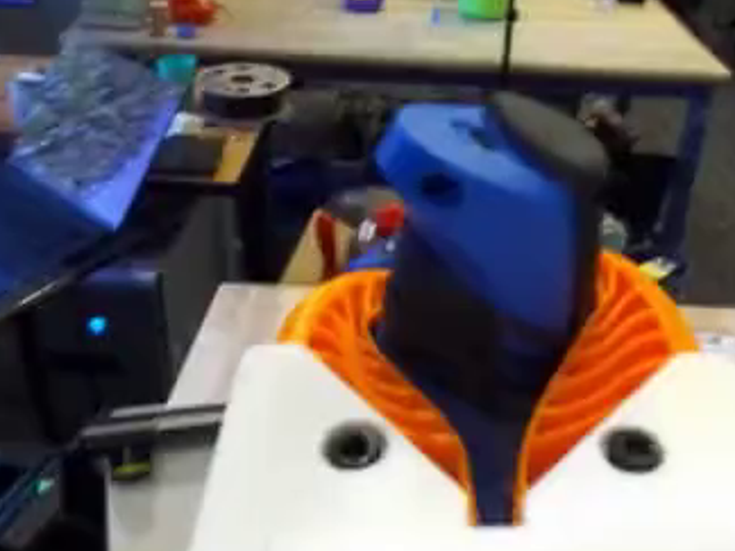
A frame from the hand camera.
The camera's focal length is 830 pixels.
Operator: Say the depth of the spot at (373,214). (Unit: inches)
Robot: Approx. 54.4 in
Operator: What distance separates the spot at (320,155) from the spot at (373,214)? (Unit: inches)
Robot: Approx. 61.0 in
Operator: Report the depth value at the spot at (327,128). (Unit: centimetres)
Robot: Approx. 301.3 cm
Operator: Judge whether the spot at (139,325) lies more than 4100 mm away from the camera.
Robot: No
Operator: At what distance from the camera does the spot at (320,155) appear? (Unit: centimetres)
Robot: Approx. 288.8 cm
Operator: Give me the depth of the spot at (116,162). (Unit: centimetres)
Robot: Approx. 126.3 cm
